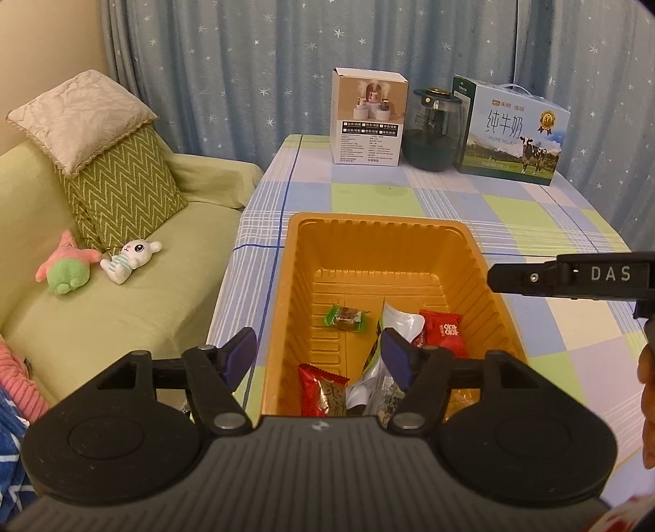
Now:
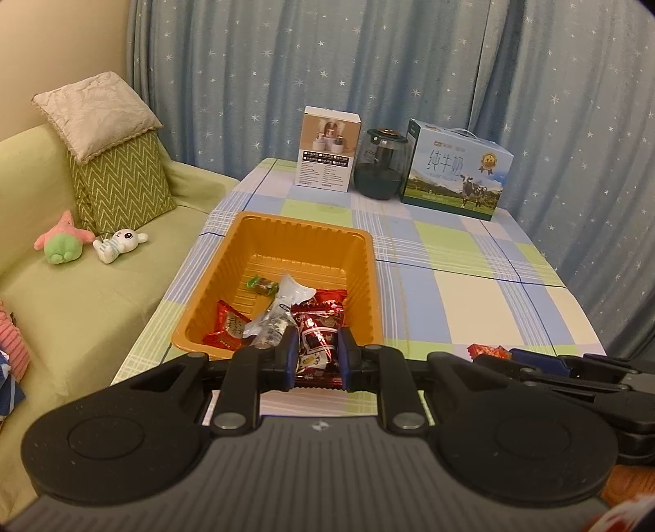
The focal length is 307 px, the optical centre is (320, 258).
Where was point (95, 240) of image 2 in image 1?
[102, 260]
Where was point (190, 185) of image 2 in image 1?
[200, 178]
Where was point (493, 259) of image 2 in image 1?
[570, 232]
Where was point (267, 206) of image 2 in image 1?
[312, 196]
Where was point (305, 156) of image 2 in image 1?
[345, 128]
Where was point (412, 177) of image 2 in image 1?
[470, 142]
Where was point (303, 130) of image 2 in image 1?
[339, 96]
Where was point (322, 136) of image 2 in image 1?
[364, 102]
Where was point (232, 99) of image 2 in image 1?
[233, 75]
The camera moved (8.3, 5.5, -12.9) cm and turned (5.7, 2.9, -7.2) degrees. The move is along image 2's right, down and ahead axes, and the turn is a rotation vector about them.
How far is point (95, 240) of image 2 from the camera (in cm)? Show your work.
In image 1: (102, 260)
Lens distortion: too large to triangulate
Depth ≈ 86.2 cm
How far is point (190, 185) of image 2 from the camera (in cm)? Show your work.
In image 1: (200, 178)
Lens distortion: too large to triangulate
Depth ≈ 119.4 cm
